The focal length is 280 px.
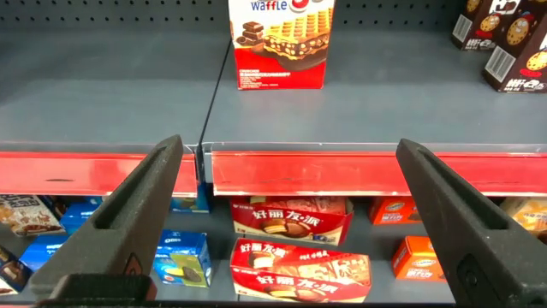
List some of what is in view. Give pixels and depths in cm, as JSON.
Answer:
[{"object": "red shelf rail", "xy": [298, 171], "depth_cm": 26.4}, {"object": "wafer box", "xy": [282, 43], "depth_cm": 29.8}]

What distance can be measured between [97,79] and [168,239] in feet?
0.971

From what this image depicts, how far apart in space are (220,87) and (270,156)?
131 millimetres

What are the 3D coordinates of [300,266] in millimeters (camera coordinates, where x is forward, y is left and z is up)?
(490, -49, -200)

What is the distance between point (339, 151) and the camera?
0.860ft

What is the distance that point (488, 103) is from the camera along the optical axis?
0.311 m

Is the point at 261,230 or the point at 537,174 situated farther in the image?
the point at 261,230

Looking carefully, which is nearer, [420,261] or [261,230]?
[420,261]

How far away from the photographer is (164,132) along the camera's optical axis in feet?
0.897

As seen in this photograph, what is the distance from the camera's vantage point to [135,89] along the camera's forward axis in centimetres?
33.3

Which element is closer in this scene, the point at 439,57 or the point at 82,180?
the point at 82,180

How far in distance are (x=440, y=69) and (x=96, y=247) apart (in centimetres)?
43.1

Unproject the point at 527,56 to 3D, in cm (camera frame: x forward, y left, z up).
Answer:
(30.0, -27.6, 10.7)

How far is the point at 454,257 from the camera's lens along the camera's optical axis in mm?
84

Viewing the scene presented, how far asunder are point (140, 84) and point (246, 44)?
146mm

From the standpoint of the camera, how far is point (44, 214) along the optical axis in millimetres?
601

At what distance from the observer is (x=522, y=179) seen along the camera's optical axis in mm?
260

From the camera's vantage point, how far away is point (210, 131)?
0.275 meters
